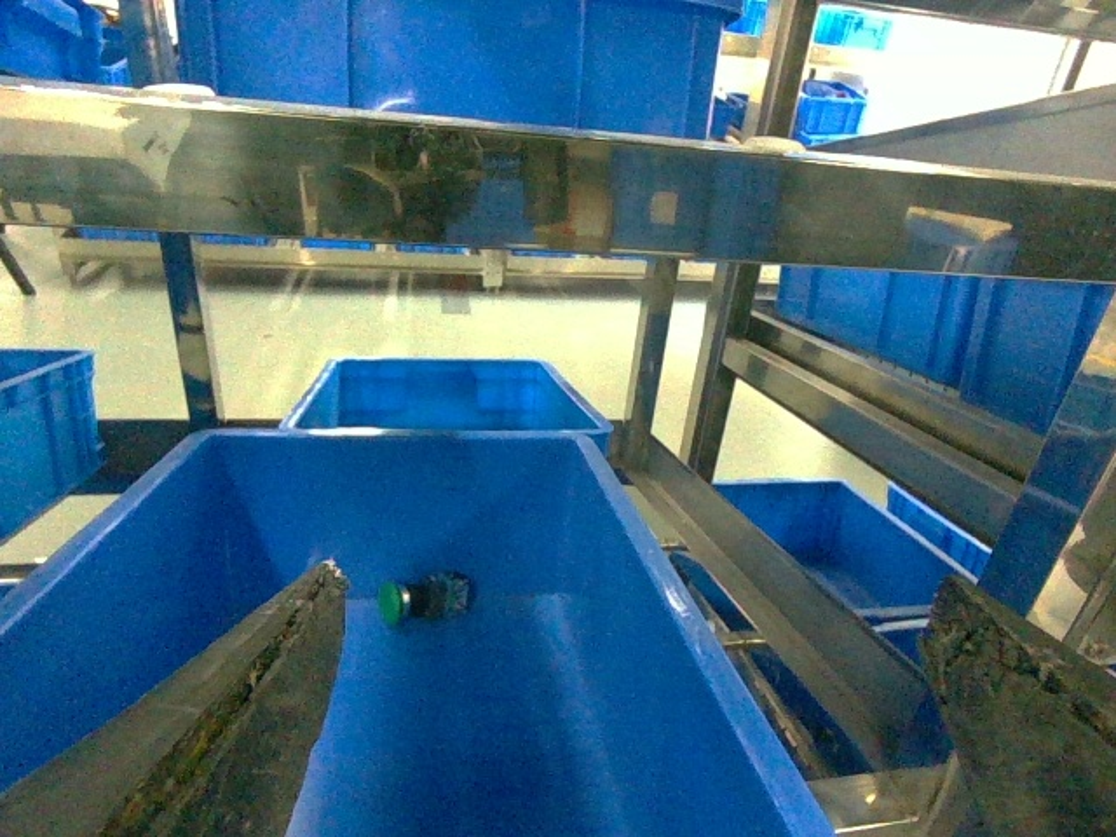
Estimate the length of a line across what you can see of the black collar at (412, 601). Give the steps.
Real span ≈ 8.3 cm
Opposite edges: (379, 608), (471, 590)
Span in pixels = sqrt((471 - 379)^2 + (608 - 590)^2) = 94 px
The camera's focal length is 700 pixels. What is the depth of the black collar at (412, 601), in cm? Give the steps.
Distance from the camera = focal length * real span / span in pixels = 700 * 8.3 / 94 = 61.8 cm
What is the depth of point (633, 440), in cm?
112.2
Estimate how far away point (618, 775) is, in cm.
46.2
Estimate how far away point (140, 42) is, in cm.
71.0
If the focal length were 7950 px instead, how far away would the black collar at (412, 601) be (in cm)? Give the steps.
Distance from the camera = focal length * real span / span in pixels = 7950 * 8.3 / 94 = 702.0 cm
